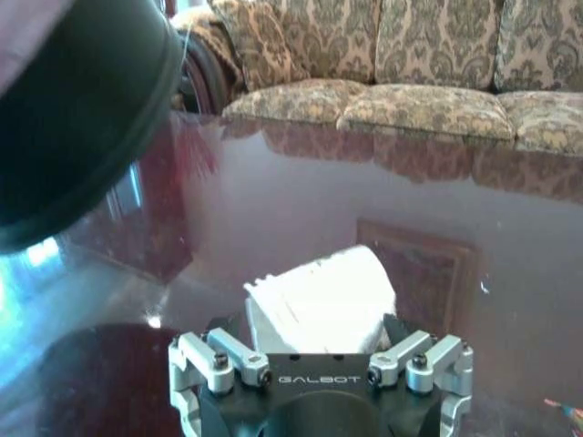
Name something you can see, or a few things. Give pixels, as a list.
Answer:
- crumpled white tissue [318, 305]

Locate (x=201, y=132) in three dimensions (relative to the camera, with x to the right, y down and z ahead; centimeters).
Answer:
(-23.3, -16.8, 74.3)

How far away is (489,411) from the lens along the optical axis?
0.207 meters

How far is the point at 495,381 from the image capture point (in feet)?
0.734

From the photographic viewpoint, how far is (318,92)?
1279 millimetres

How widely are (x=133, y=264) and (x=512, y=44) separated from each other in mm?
1585

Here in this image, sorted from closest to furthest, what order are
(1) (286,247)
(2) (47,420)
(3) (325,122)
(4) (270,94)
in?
1. (2) (47,420)
2. (1) (286,247)
3. (3) (325,122)
4. (4) (270,94)

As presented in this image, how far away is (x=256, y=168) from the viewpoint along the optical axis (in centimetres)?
55.5

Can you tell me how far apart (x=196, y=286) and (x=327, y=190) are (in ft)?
0.806

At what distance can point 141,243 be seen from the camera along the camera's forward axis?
37.7cm

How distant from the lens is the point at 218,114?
135.8 centimetres

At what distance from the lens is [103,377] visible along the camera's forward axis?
234 millimetres

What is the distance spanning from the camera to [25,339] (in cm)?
26.6

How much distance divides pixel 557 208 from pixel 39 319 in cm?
63.8

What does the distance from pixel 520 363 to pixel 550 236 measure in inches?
7.96

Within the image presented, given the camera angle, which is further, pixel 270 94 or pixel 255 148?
pixel 270 94

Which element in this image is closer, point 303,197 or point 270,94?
point 303,197

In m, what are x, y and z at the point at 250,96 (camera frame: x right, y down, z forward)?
(-0.195, -0.415, 1.300)
